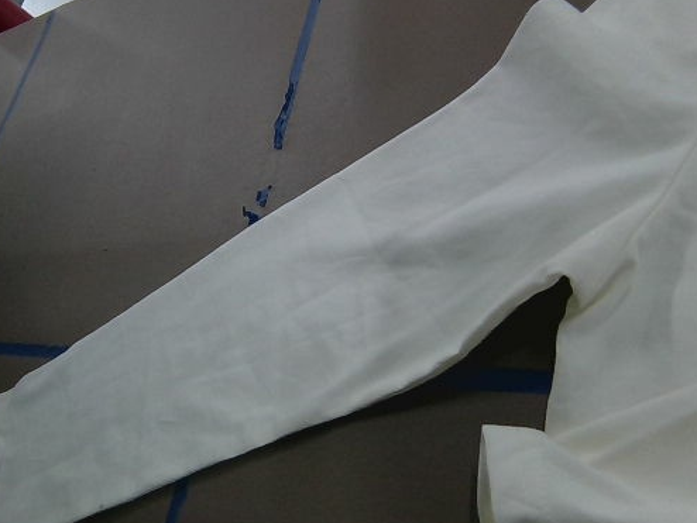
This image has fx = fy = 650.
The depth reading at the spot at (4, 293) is 52.6cm.
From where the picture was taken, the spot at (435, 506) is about 27.2cm away.
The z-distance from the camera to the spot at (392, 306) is 32.4cm.
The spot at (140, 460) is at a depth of 36.8cm.
